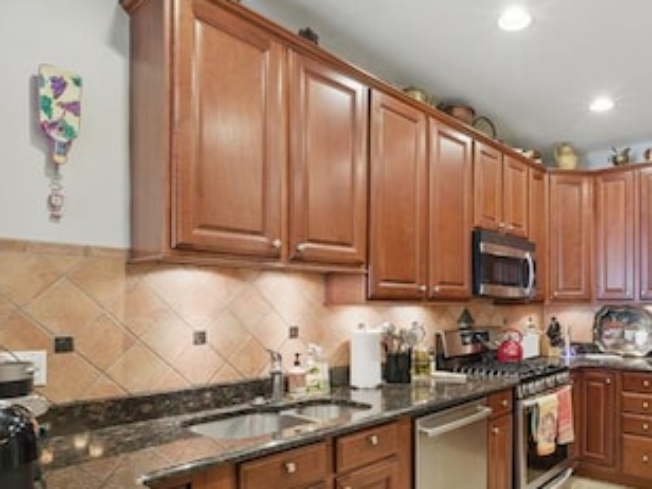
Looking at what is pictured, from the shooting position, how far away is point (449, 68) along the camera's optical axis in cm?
291

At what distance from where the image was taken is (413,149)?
107 inches

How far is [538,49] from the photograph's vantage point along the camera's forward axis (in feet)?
8.51

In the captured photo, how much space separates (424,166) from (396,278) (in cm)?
68

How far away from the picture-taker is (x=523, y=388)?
2.60 metres

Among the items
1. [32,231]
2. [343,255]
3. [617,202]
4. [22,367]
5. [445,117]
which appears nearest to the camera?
[22,367]

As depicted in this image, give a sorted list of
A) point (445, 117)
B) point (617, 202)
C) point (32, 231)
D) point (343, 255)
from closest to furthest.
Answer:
point (32, 231) → point (343, 255) → point (445, 117) → point (617, 202)

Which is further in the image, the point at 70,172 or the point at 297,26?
the point at 297,26

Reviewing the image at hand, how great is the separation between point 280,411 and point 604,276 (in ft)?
9.24

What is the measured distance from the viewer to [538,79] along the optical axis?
2.91 meters

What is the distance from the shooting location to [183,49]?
77.9 inches

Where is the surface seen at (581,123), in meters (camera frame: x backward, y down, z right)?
(-3.53, -0.93, 1.99)

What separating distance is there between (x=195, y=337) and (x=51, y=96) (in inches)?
38.6

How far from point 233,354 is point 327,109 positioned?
119cm

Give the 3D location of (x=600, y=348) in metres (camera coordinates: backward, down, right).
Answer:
(-3.70, 0.89, 2.39)

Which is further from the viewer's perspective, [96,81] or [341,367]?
[341,367]

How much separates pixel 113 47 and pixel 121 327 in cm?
106

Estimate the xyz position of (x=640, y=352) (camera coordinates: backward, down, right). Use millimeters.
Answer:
(-3432, 877, 2599)

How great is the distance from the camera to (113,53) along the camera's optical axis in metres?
2.19

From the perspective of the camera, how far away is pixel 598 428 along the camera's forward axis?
308 centimetres

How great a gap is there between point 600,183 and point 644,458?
2.16 metres

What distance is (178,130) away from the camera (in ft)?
6.35

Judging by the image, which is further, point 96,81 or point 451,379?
point 451,379
